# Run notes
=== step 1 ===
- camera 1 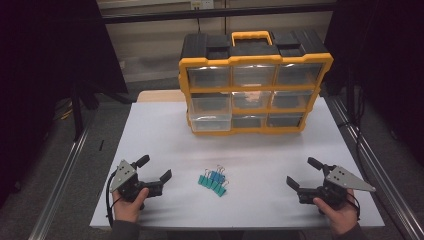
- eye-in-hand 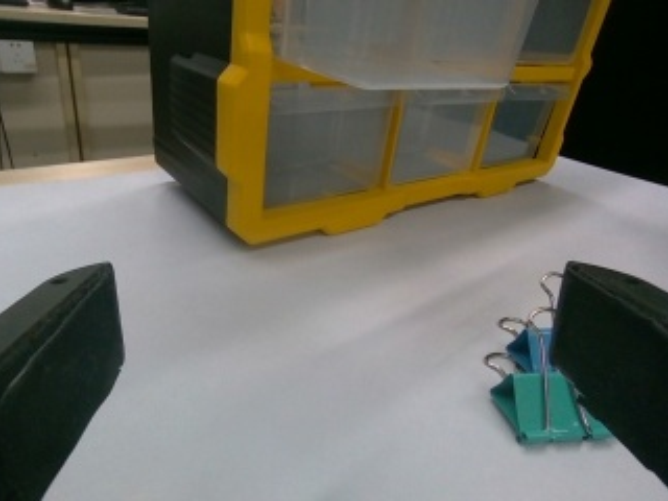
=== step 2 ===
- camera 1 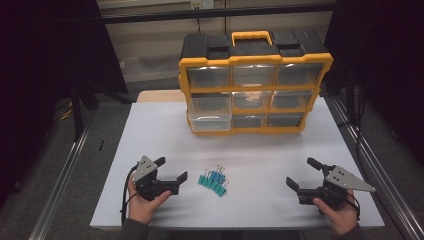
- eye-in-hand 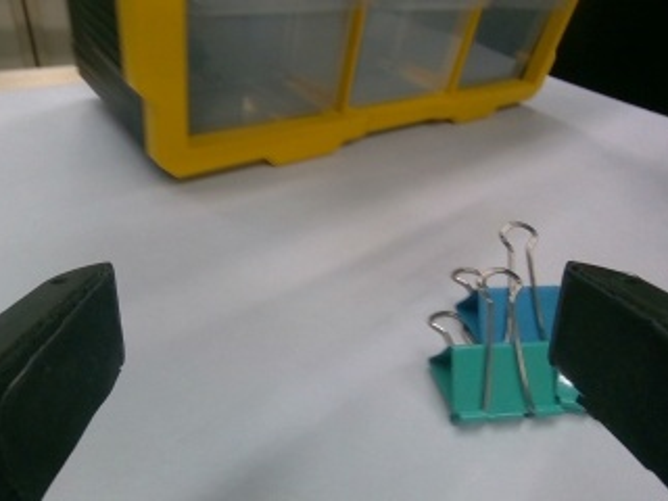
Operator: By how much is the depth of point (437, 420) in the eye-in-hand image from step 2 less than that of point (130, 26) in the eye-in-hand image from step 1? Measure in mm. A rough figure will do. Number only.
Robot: 992
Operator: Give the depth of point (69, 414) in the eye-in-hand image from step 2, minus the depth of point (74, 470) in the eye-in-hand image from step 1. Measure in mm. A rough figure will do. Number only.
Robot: -81
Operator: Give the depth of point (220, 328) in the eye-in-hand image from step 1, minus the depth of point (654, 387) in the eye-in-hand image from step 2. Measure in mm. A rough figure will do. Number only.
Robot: 155
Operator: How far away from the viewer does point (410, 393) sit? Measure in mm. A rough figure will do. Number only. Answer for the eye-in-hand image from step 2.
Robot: 176
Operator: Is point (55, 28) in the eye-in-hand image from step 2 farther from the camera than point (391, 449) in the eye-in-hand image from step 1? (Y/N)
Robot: Y
